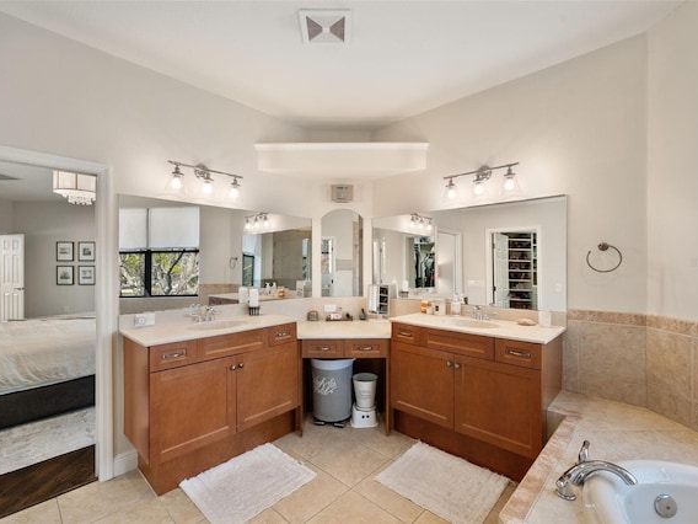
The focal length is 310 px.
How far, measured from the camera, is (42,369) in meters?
2.67

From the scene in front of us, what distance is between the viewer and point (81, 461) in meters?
2.18

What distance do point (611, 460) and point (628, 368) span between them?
2.79 ft

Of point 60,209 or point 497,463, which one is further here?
point 60,209

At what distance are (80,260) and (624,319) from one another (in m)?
6.26

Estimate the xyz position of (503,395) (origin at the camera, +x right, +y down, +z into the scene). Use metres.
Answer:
(0.98, 0.85, 2.01)

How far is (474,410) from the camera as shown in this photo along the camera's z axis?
2.13 meters

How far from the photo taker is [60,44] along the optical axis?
188 centimetres

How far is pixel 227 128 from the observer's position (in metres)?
2.71

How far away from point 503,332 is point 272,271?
203cm

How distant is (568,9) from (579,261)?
1553 mm

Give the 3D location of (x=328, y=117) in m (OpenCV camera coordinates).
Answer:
(-0.20, -1.43, 3.06)

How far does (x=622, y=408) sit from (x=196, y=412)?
2.69 m

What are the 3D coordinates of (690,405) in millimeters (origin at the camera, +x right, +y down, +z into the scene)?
(1871, 786, 1754)

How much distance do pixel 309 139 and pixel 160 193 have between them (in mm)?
1591

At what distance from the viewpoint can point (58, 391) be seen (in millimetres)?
2737

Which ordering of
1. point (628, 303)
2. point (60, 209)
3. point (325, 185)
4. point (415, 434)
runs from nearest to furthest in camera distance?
point (628, 303) → point (415, 434) → point (325, 185) → point (60, 209)

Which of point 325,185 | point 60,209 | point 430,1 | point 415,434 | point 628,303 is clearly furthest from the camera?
point 60,209

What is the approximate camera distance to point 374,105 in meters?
2.86

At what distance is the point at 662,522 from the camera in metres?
1.27

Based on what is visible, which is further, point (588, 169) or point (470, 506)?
point (588, 169)

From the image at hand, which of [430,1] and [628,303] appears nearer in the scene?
[430,1]

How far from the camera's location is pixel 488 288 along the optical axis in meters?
2.66
